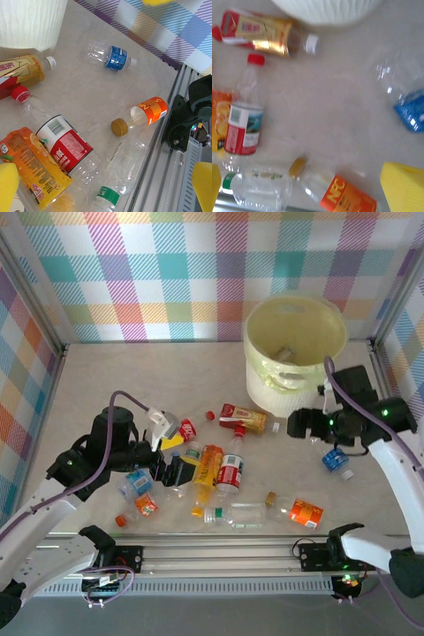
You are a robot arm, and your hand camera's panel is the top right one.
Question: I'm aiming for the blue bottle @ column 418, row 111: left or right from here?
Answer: Right.

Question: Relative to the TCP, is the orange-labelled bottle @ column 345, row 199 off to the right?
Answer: Yep.

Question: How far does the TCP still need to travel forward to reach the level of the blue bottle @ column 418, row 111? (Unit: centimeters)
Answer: Approx. 13.8 cm.

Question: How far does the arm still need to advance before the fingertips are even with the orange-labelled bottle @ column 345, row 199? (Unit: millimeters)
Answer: Approx. 109 mm.

